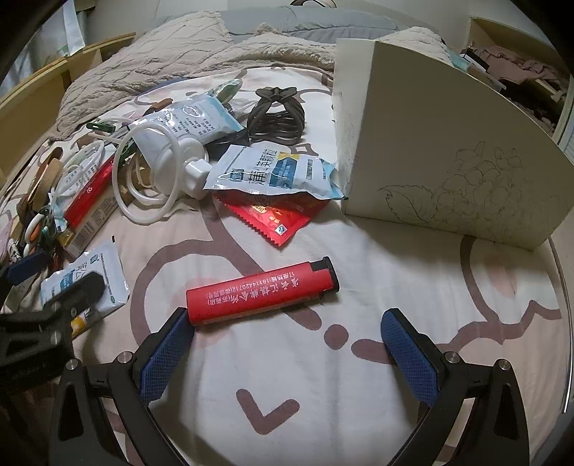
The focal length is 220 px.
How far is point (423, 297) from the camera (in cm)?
11.5
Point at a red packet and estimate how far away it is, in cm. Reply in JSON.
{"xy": [280, 215], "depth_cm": 14.1}
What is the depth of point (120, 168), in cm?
15.1
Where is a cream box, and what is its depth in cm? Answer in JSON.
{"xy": [448, 143], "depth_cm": 9.0}
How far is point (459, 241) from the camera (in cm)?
14.1
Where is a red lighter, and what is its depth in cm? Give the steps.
Location: (262, 292)
Edge pixels: (257, 274), (266, 311)
Apparent span = √((266 - 257)² + (311 - 274)²) = 38 px
True span ≈ 1.9 cm
Distance = focal length · true span / apparent span = 220 · 1.9 / 38 = 11.0 cm
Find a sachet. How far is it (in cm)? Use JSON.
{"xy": [104, 262], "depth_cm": 12.6}
